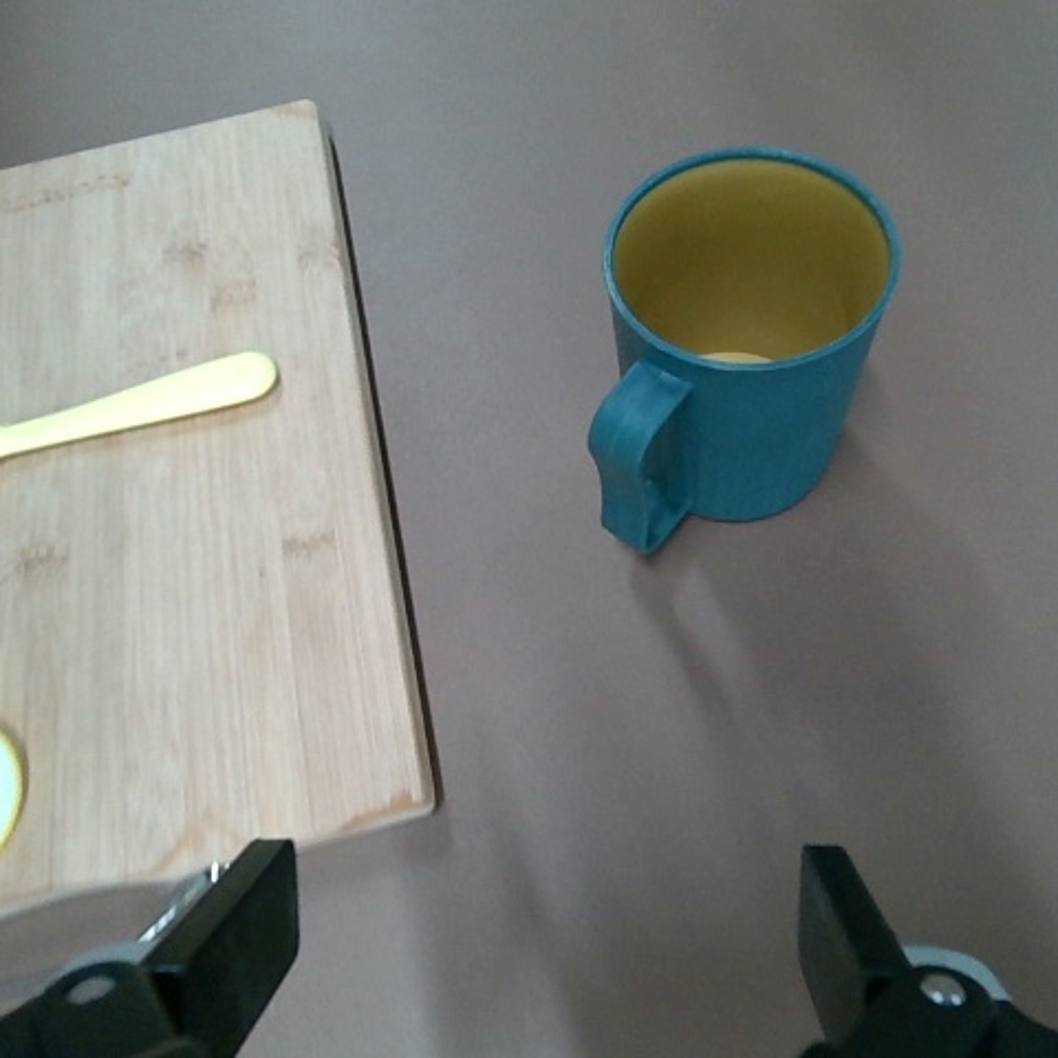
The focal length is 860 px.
Based on the photo, the length of the cup at 748,254 is estimated at 12 cm.
The cup at 748,254 has a width of 7 cm.
The distance from the camera to the cup at 748,254 is 29 cm.
